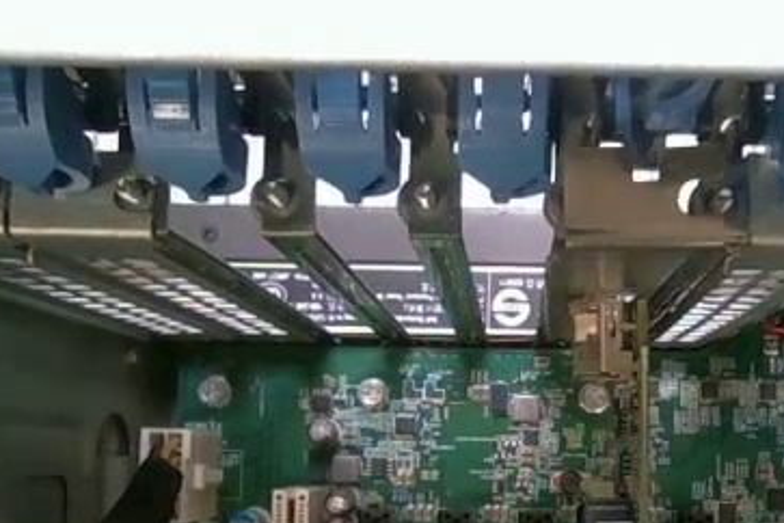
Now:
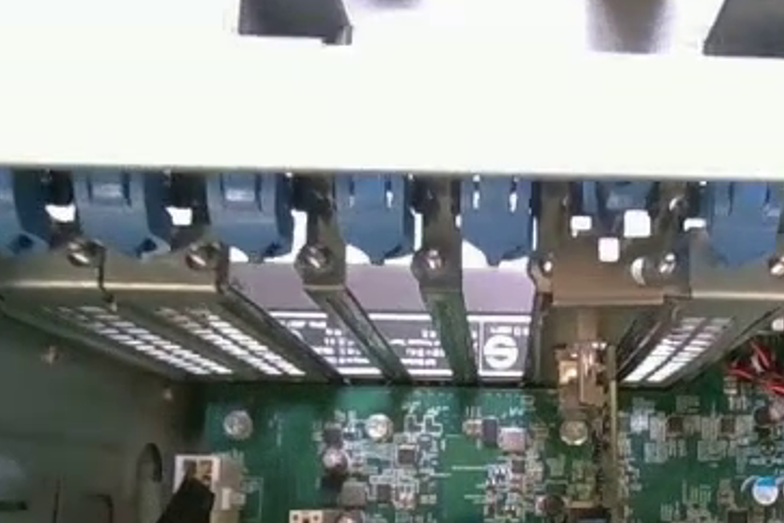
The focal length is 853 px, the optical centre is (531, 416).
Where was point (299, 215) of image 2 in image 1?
[254, 140]
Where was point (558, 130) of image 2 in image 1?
[590, 5]
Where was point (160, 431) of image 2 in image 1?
[125, 399]
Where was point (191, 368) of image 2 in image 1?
[155, 328]
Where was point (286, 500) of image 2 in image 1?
[270, 476]
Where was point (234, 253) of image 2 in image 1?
[174, 191]
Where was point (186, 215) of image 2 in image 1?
[112, 139]
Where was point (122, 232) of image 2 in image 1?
[21, 161]
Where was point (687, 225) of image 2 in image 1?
[747, 152]
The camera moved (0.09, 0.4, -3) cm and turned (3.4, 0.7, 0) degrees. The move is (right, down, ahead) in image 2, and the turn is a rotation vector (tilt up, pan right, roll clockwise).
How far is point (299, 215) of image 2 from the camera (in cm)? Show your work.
Same point in image 1: (254, 140)
Lens distortion: small
Without the rotation = (254, 140) rotated by (-3.4, -0.7, 0) degrees = (247, 194)
Disparity in x = 247 - 299 = -52 px
Pixels from centre = 247 - 531 = -284 px
Depth = (focal length * move right - pixels from centre * move ahead) / disparity = (853 * 0.09 - (-284) * (-3)) / (-52) = (76.77 - 852) / (-52) = -775.23 / (-52) = 14.9 cm
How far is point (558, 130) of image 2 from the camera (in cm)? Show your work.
Same point in image 1: (590, 5)
Lens distortion: small
Without the rotation = (590, 5) rotated by (-3.4, -0.7, 0) degrees = (578, 66)
Disparity in y = 66 - 130 = -64 px
Pixels from centre = 66 - 416 = -350 px
Depth = (focal length * move down - pixels from centre * move ahead) / disparity = (853 * 0.4 - (-350) * (-3)) / (-64) = (341.2 - 1050) / (-64) = -708.8 / (-64) = 11.1 cm
